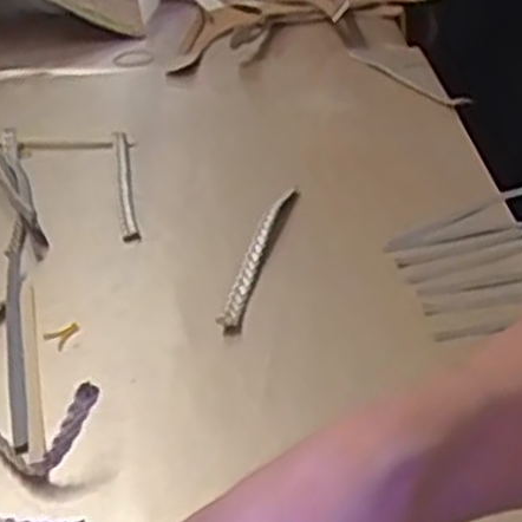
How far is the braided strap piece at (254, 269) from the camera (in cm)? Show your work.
Edge pixels: (291, 188), (227, 335)
Physical size ≈ 11.5 cm
Size in pixels = √((291 - 227)² + (335 - 188)²) = 160 px
Focal length ≈ 930 px
Depth = focal length × physical size / size in pixels = 930 × 11.5 / 160 = 66.8 cm
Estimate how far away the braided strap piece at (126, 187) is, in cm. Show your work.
Edge pixels: (119, 131), (132, 241)
Physical size ≈ 9.3 cm
Size in pixels = √((132 - 119)² + (241 - 131)²) = 111 px
Depth = focal length × physical size / size in pixels = 930 × 9.3 / 111 = 77.9 cm
